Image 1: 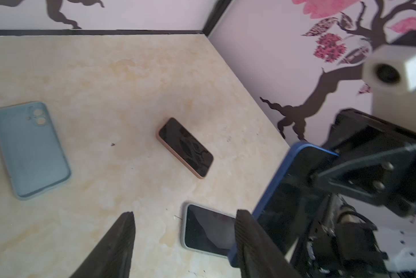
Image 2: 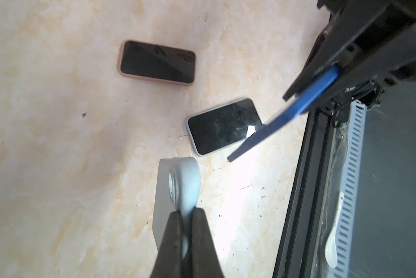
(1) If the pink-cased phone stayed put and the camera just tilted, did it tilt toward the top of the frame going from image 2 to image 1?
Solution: yes
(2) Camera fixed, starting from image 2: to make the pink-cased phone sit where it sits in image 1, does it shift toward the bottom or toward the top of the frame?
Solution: toward the bottom
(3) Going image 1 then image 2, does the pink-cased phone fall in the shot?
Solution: no
